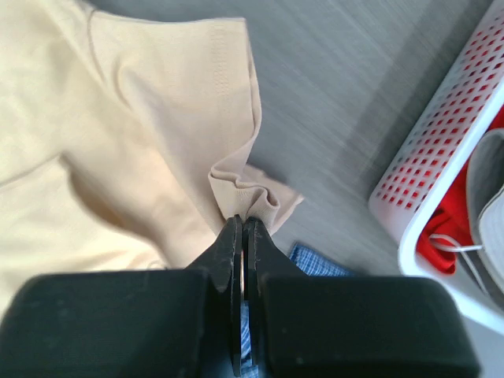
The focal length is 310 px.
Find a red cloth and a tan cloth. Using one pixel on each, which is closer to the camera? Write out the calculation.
Red cloth: pixel (449, 220), depth ≈ 31.1 cm
Tan cloth: pixel (147, 106), depth ≈ 24.6 cm
Depths: 24.6 < 31.1
Closer to the camera: tan cloth
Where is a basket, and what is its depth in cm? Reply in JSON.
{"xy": [468, 100], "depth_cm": 26.4}
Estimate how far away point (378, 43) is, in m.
0.30
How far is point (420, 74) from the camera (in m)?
0.32
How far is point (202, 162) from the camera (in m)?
0.27
